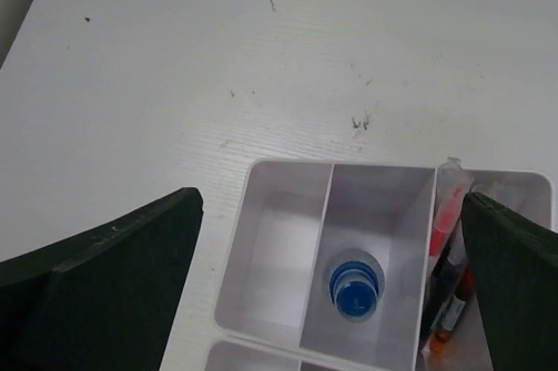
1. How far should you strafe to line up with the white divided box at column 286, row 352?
Left: 2.1 centimetres
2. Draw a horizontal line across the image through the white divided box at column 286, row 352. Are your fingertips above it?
Yes
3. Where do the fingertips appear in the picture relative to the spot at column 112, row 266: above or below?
Above
